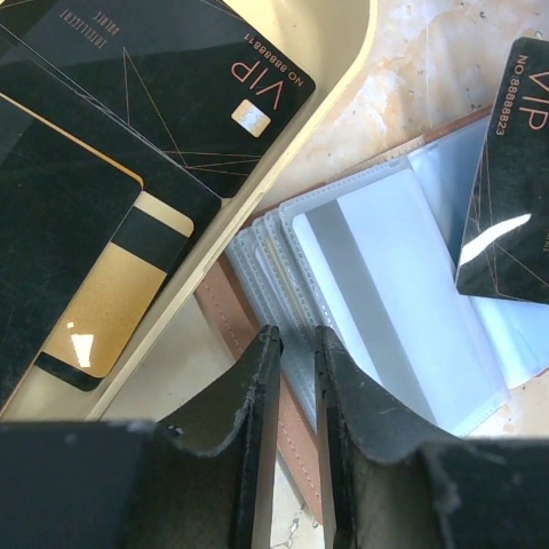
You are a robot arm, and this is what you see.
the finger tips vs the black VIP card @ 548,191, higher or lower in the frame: Lower
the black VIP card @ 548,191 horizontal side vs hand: Right
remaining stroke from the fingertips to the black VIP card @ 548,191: 4.7 cm
